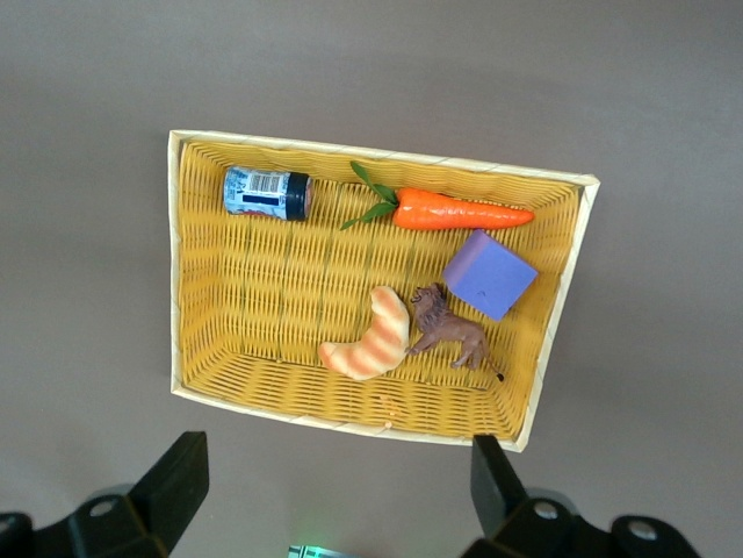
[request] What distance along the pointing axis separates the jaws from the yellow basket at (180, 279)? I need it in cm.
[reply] 28.9 cm
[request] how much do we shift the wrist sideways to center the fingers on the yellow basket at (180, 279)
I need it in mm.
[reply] left: 180 mm
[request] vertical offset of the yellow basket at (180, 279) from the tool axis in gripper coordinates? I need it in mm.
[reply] up: 28 mm
